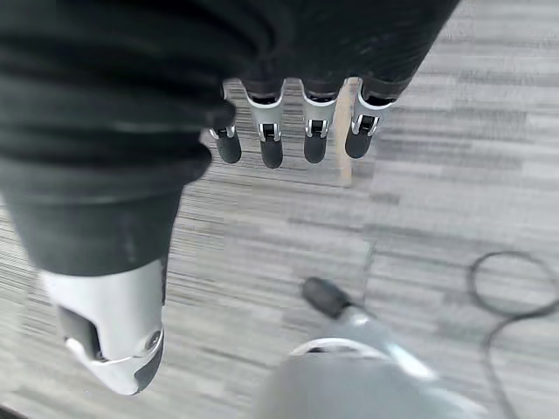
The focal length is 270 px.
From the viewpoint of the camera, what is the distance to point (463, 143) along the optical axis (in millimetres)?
525

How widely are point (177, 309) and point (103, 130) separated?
67.2 cm

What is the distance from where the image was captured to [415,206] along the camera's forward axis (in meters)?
0.542

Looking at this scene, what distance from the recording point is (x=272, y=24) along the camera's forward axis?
0.055 meters

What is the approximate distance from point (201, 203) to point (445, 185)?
1.716ft

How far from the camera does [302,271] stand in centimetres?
59.2

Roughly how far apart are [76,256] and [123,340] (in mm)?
32

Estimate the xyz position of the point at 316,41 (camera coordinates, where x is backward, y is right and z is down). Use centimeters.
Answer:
(-6.2, 1.2, -4.1)

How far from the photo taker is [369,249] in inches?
22.03

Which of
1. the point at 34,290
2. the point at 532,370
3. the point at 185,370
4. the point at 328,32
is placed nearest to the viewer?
the point at 328,32

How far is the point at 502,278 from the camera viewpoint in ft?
1.622

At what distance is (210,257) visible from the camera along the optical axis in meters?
0.651

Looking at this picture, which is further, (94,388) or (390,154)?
(94,388)

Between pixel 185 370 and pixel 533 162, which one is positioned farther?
pixel 185 370

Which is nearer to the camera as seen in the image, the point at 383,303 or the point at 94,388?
the point at 383,303

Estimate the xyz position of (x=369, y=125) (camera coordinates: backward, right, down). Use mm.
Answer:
(-150, 56, -53)

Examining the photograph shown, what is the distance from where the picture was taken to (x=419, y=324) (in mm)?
525

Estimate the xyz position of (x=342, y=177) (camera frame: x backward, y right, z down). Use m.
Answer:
(-0.587, 0.166, -0.097)

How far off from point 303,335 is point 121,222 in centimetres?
58.3

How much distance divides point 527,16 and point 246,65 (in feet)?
2.543

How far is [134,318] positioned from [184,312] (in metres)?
0.626

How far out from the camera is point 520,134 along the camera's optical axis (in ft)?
1.637

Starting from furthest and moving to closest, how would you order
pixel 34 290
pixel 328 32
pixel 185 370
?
pixel 34 290
pixel 185 370
pixel 328 32
